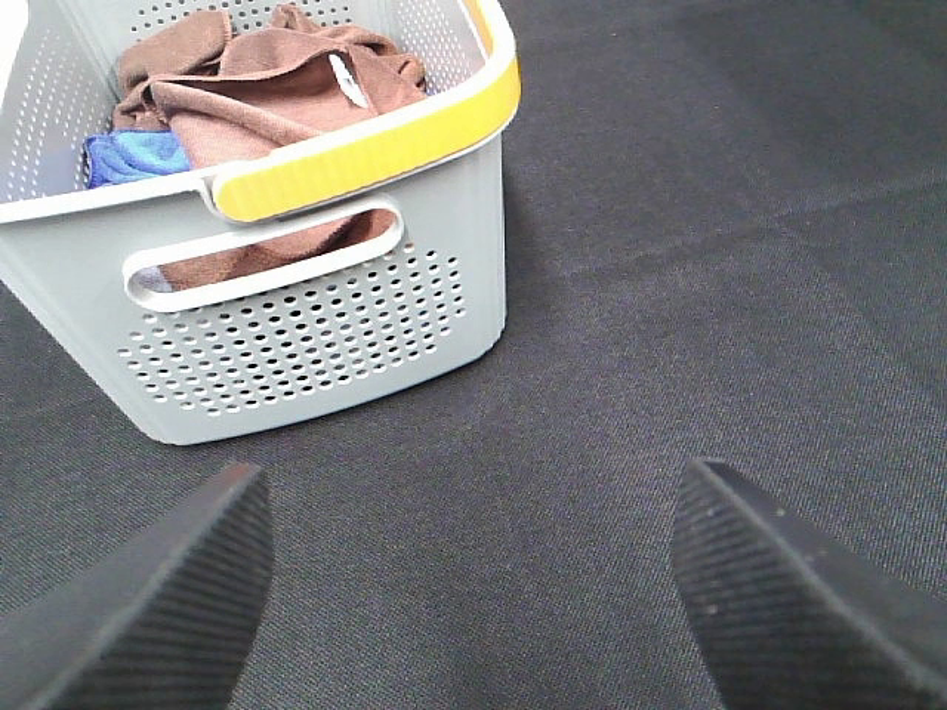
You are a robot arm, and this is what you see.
How far off is the grey perforated basket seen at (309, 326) from whoever took this picture? (in cm) Round it. Don't use digits.
Answer:
thirty-seven centimetres
Measured only along the gripper's pointing direction, how far away from the fingertips is the blue cloth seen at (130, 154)? (in cm) Round it. Don't use digits.
Answer:
thirty-nine centimetres
With depth held fixed, what translation aligns the gripper with the blue cloth? (in cm) Round it. Don't use digits.
Answer:
left by twenty-two centimetres, up by zero centimetres
How far does the grey perforated basket sit to either side of the jaws? (in cm) Round it. Don't use digits.
Answer:
left by eight centimetres
